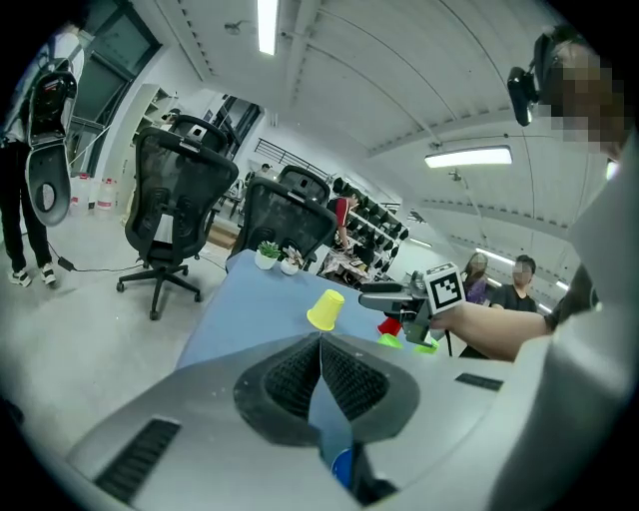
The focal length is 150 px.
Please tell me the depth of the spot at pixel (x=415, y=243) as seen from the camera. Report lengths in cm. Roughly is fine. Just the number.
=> 458
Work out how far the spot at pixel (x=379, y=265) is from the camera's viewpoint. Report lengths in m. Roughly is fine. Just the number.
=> 3.04
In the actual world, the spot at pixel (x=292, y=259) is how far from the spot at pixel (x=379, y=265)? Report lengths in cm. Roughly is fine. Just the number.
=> 292
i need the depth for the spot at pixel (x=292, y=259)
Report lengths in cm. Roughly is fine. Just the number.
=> 49
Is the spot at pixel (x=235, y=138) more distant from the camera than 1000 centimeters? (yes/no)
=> no
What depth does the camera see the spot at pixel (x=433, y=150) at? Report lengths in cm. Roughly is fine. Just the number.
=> 163
